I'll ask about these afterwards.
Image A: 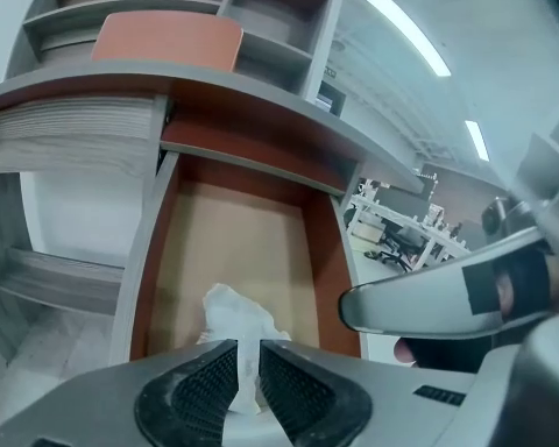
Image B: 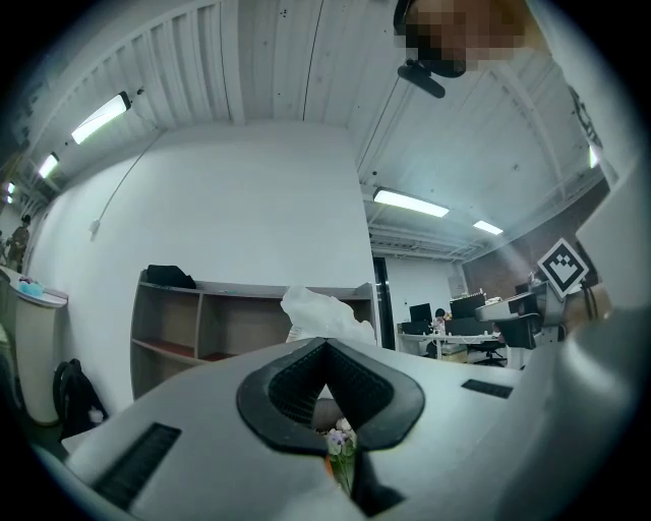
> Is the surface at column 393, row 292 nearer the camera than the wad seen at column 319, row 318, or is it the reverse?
The wad seen at column 319, row 318.
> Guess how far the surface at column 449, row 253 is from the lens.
Approx. 3.864 m.
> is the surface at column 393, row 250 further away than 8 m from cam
No.
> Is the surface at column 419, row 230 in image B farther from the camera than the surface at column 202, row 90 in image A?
Yes.
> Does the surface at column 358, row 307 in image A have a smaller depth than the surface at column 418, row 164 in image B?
Yes.
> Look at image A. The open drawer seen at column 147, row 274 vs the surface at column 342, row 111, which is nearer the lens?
The open drawer seen at column 147, row 274.
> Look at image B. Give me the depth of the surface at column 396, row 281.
Approx. 3.647 m.
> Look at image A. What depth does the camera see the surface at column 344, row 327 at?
Approx. 0.153 m.
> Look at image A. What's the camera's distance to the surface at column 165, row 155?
Approx. 0.134 m.
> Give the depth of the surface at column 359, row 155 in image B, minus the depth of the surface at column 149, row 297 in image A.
1.442 m.
